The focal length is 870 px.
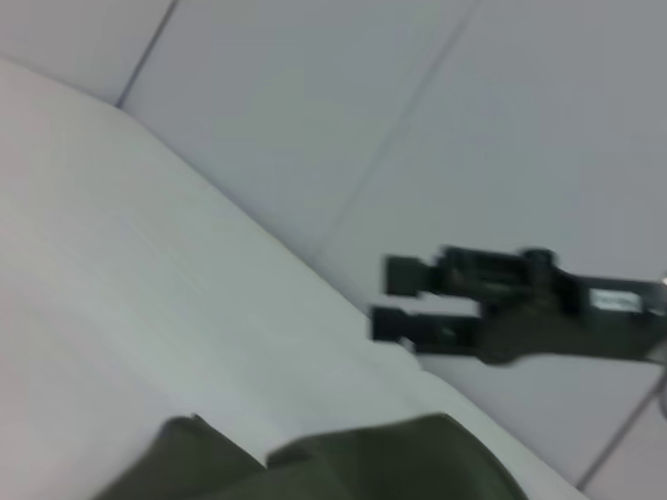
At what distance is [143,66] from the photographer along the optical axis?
1.201 meters

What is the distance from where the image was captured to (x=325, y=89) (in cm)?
105.7

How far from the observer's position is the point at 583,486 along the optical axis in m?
0.835

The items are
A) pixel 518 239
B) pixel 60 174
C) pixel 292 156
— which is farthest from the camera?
pixel 292 156

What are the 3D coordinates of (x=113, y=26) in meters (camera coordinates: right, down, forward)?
(-0.284, -0.289, 1.134)

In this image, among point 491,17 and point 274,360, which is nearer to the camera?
point 274,360

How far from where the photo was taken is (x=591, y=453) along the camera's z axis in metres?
0.840

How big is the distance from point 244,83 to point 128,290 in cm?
58.3

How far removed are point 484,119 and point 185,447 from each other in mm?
617

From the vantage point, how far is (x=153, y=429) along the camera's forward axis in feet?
1.413

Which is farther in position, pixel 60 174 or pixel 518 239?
pixel 518 239

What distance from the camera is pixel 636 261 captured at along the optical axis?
84.8 cm

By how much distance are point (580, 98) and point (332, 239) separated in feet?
1.017

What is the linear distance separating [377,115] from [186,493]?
0.691 m

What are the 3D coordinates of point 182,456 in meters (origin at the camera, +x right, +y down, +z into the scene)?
(-0.074, 0.101, 0.422)

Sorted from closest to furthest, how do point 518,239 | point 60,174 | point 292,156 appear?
point 60,174 → point 518,239 → point 292,156

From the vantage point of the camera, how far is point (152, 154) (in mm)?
1058

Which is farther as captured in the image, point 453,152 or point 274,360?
point 453,152

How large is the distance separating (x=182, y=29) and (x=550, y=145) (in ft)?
1.762

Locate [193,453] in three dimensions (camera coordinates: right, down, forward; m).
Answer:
(-0.070, 0.102, 0.431)

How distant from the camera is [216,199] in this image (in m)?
1.043

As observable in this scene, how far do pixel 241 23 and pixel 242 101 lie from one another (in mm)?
102

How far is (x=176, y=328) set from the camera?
575 millimetres
